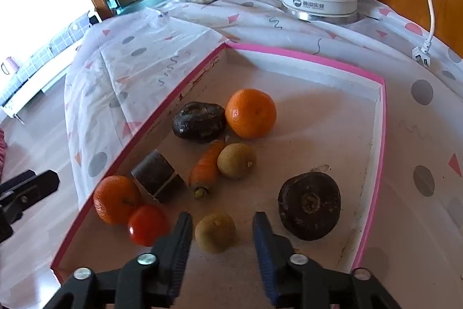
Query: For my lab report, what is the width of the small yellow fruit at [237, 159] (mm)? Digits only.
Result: 25
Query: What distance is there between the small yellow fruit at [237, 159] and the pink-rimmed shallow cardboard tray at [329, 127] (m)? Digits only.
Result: 0.092
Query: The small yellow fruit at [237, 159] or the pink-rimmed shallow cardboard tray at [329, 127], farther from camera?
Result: pink-rimmed shallow cardboard tray
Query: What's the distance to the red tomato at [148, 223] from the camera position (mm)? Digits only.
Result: 138
